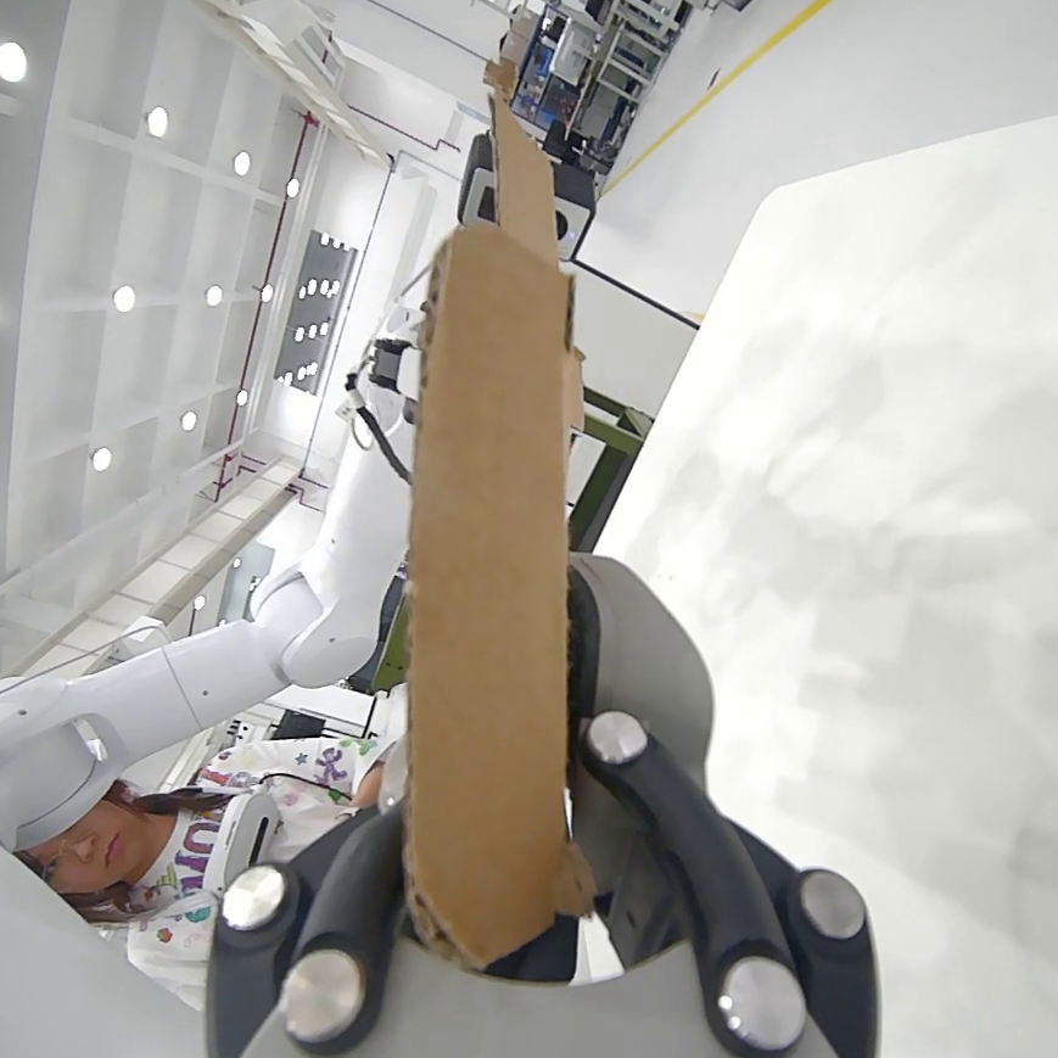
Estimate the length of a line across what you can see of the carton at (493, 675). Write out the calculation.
True span ≈ 9.8 cm
Edge pixels: (487, 222), (498, 960)
Span in pixels = √((498 − 487)² + (960 − 222)²) = 738 px
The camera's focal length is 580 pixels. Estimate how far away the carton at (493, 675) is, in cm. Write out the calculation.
Depth = focal length × true span ÷ span in pixels = 580 × 9.8 ÷ 738 = 7.7 cm
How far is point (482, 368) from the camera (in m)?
0.076
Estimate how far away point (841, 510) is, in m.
0.337
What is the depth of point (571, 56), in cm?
389.6
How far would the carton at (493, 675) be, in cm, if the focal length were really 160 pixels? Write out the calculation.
Depth = focal length × true span ÷ span in pixels = 160 × 9.8 ÷ 738 = 2.1 cm
